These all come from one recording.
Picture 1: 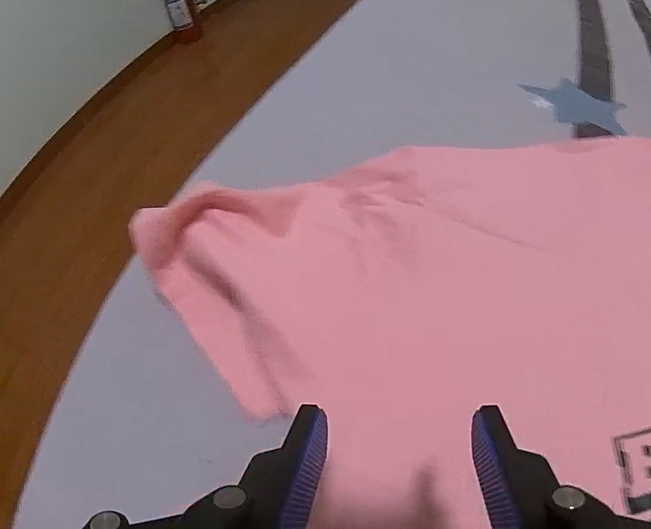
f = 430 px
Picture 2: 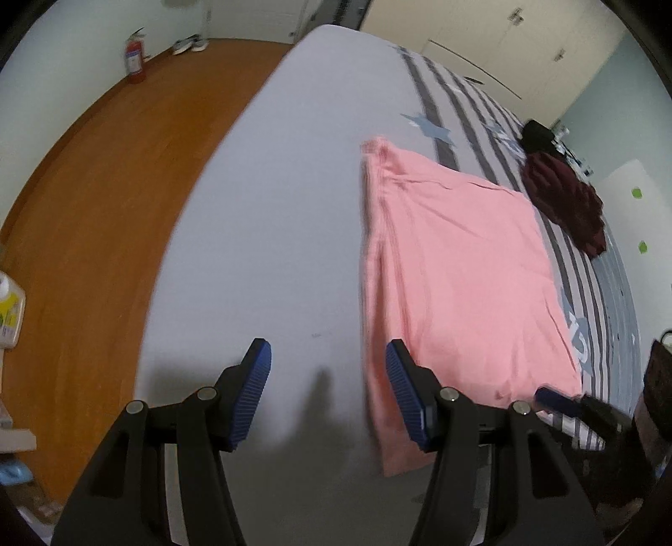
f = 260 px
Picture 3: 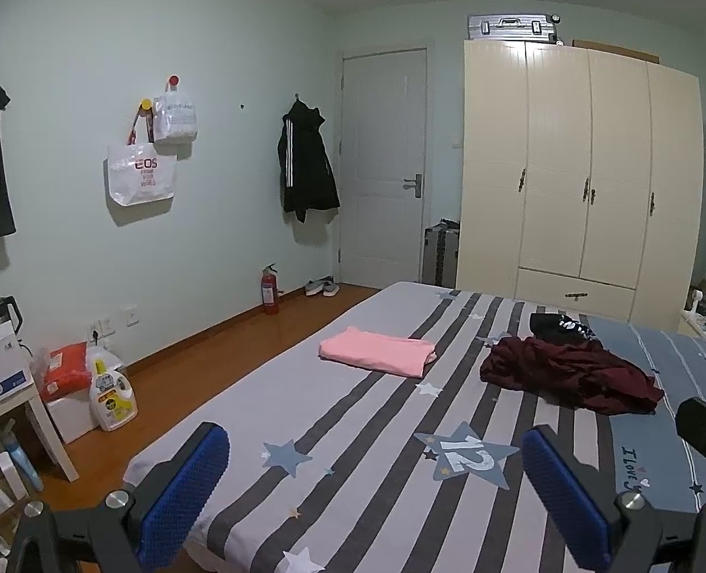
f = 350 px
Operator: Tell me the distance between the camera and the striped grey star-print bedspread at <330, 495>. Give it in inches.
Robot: Looks like 20.2in.
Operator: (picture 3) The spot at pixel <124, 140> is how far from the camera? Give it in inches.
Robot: I'd say 55.3in.
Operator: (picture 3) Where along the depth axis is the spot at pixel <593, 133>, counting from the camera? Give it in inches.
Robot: Depth: 60.3in.
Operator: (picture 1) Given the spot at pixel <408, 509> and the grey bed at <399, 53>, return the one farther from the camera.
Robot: Farther: the grey bed at <399, 53>
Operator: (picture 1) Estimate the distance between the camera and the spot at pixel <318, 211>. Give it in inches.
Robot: About 11.2in from the camera.
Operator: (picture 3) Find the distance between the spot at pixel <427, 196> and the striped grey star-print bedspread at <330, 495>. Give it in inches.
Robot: That's roughly 98.5in.
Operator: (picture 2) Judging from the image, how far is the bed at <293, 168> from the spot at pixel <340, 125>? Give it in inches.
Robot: Around 4.7in, point to point.
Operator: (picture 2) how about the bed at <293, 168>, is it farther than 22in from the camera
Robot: nope
